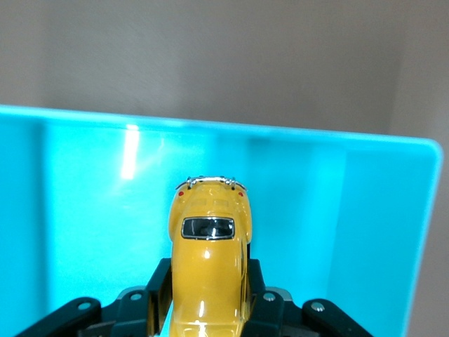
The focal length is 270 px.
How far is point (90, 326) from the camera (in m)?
0.103
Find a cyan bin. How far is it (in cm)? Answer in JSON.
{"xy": [342, 200], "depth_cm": 28.6}
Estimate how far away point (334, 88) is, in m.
0.269
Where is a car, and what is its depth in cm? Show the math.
Position in the image: (209, 222)
Endpoints: (172, 256), (247, 256)
Span in pixels = 247 − 172 = 75 px
Physical span ≈ 3.8 cm
Depth = focal length × physical span / span in pixels = 270 × 3.8 / 75 = 13.7 cm
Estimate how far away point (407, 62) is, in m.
0.275
